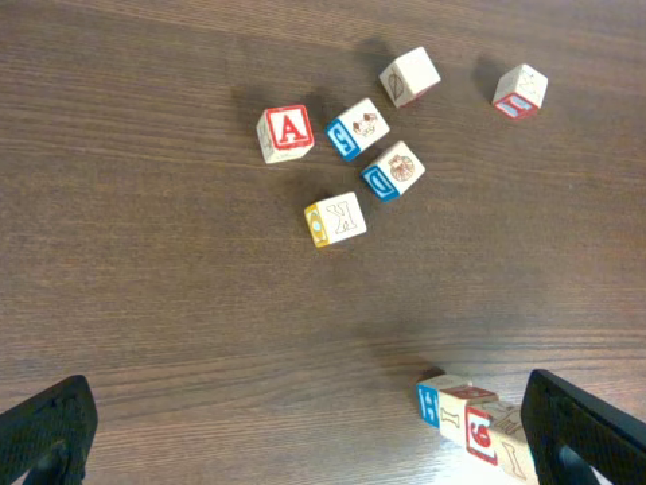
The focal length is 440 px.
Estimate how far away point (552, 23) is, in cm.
44.7
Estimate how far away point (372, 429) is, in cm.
32.7
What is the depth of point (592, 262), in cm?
42.1
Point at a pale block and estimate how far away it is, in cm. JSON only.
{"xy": [333, 216], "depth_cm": 30.7}
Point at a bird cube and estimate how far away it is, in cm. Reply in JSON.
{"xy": [357, 128], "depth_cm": 32.2}
